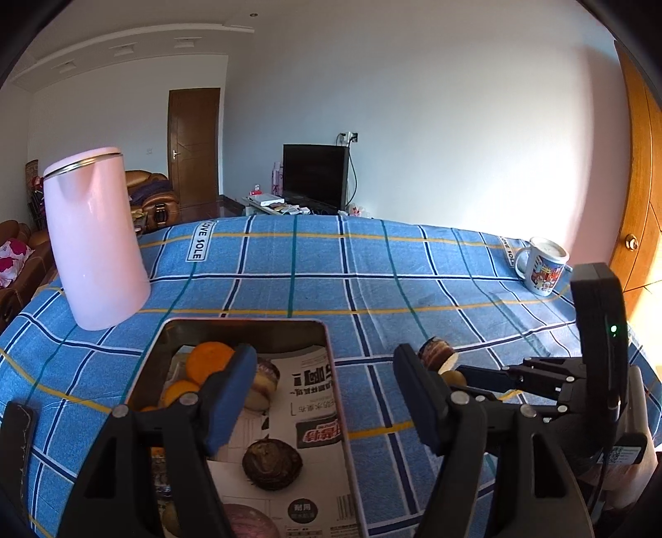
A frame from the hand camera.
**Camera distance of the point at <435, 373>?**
3.5 inches

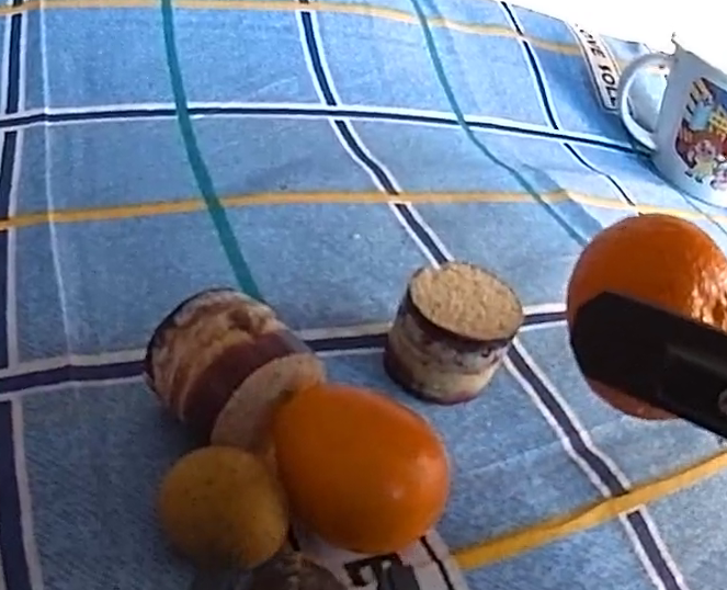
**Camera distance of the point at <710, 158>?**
15.6 inches

